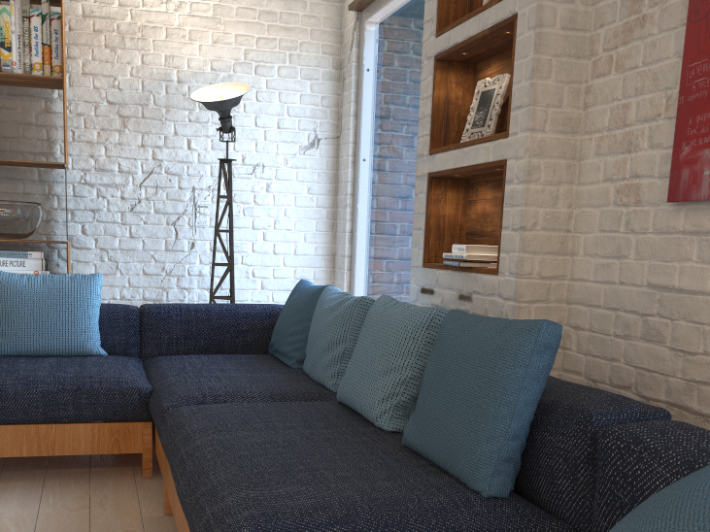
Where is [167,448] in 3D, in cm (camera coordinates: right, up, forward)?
(-59, -57, 260)

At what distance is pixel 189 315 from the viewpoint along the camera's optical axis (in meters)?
4.16

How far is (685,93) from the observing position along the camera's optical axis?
224 cm

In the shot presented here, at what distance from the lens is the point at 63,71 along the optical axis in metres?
4.52

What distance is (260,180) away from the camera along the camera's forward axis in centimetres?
526

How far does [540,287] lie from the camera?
274cm

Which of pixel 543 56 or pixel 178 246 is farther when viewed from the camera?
pixel 178 246

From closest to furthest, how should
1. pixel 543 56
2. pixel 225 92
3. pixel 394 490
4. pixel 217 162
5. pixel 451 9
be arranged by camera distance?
pixel 394 490
pixel 543 56
pixel 451 9
pixel 225 92
pixel 217 162

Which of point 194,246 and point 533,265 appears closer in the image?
point 533,265

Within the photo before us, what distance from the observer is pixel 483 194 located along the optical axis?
339 cm

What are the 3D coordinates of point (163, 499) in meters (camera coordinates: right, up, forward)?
(-0.69, -0.84, 2.97)

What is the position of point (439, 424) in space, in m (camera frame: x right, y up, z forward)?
(0.21, -0.39, 2.09)

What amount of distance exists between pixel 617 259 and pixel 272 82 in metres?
3.20

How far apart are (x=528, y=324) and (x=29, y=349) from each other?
262 cm

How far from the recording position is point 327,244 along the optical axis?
17.7 ft

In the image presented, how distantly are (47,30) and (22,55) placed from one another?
18 cm

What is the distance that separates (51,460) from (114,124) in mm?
2171

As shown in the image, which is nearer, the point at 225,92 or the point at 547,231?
the point at 547,231

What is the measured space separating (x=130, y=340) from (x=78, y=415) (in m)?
0.85

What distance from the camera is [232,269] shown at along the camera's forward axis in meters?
4.80

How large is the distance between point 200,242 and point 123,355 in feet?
4.10

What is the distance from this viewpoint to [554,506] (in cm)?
187

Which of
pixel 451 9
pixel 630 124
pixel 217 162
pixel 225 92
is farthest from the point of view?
pixel 217 162
